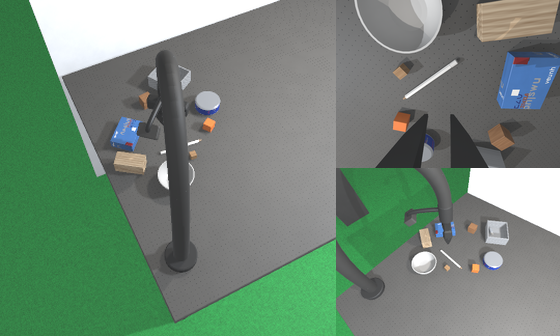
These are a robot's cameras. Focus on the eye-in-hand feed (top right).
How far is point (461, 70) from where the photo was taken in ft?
0.823

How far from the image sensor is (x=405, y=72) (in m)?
0.236

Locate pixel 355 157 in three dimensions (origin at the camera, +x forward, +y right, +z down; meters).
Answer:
(0.410, -0.288, 0.230)

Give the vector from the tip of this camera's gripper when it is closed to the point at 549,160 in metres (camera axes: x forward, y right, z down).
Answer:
(0.222, 0.309, 0.185)

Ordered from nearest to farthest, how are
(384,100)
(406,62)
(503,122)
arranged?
(406,62), (384,100), (503,122)

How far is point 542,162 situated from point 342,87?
0.566 m

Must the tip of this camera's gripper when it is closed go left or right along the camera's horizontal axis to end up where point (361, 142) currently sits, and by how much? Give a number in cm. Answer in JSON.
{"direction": "left", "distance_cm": 23.3}

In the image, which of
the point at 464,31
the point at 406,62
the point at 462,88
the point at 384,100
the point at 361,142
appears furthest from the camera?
the point at 361,142

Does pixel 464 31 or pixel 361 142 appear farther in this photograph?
pixel 361 142

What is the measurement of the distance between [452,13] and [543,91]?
8.06 inches

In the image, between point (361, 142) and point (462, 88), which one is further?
point (361, 142)

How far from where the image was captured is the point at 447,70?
0.242 meters

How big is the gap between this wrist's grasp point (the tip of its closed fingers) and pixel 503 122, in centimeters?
21.6

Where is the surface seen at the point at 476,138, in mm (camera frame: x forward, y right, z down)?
(346, 76, 143)

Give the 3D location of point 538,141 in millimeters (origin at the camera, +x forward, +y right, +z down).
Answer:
(346, 239, 152)

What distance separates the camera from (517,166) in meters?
0.406

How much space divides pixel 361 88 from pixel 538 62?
33.6 cm

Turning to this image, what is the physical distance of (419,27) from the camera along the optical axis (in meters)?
0.210

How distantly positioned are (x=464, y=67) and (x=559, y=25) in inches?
6.35

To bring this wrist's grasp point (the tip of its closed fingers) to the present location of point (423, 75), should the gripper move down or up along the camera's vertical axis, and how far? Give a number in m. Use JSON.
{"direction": "up", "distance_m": 0.055}

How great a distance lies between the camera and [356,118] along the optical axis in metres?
0.323

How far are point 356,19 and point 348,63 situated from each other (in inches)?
3.41

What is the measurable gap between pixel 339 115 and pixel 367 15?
0.882 ft

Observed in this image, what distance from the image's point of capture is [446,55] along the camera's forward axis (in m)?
0.237

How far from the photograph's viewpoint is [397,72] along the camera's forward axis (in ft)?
0.774

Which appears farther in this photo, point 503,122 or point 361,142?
point 361,142

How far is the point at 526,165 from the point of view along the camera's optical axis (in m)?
0.402
